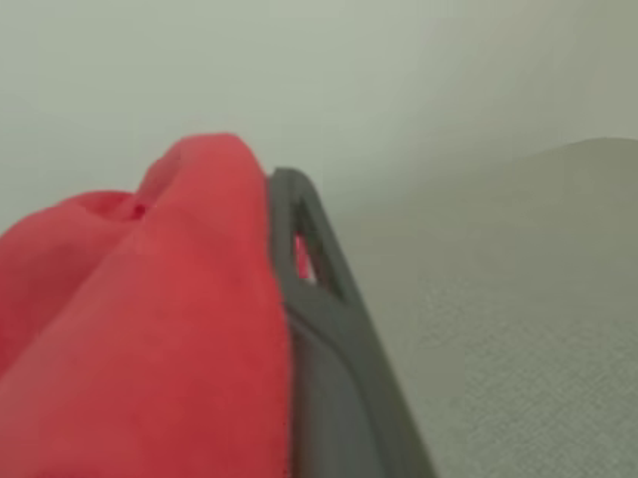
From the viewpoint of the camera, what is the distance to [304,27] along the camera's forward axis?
2.418 feet

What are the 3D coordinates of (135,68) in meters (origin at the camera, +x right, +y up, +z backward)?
(-0.168, 0.158, -0.654)

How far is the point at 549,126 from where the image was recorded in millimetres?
1053

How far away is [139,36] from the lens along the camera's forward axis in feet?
2.105

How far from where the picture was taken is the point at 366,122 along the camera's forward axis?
848 mm

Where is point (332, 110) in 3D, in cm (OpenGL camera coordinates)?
(1.3, 14.3, -81.0)

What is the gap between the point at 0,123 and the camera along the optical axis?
60.7 cm

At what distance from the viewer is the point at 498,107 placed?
3.172ft

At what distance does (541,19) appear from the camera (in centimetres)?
93.3

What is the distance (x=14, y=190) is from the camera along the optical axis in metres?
0.639

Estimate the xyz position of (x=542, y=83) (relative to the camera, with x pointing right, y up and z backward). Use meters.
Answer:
(0.290, 0.206, -0.997)

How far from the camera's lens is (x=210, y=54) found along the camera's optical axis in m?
0.690
